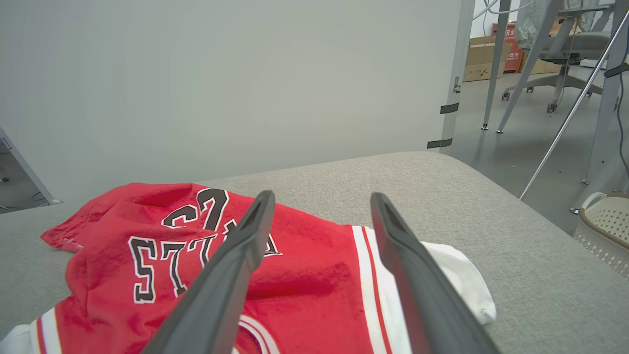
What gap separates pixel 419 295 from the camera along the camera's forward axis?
0.066 metres

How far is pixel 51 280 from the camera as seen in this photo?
25.9 cm

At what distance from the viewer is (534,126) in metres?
1.463

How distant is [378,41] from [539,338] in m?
0.550

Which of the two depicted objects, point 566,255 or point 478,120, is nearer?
point 566,255

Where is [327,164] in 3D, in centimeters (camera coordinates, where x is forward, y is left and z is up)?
(46.8, -2.6, 2.3)

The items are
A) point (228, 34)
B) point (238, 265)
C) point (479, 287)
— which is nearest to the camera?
point (238, 265)

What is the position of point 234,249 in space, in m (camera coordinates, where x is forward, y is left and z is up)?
(0.075, 0.025, -0.023)

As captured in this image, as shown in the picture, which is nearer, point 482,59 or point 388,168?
point 388,168

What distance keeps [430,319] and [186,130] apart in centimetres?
68.3

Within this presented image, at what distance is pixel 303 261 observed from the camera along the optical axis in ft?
0.705

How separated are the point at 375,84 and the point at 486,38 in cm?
267.6

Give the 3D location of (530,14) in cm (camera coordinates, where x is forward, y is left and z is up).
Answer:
(126.2, -120.1, 89.5)

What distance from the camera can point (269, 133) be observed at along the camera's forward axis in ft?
2.066

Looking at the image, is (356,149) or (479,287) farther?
(356,149)

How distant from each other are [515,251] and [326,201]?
218 mm

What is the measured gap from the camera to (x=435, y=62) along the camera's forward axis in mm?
551

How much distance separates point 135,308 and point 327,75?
1.747ft

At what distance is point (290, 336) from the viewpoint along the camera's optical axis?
0.613ft

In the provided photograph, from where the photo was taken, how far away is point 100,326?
0.194 metres

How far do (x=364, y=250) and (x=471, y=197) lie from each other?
202 mm

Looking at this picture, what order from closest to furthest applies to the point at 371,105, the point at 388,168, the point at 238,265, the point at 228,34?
the point at 238,265 < the point at 388,168 < the point at 228,34 < the point at 371,105

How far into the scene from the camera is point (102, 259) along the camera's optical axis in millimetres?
228
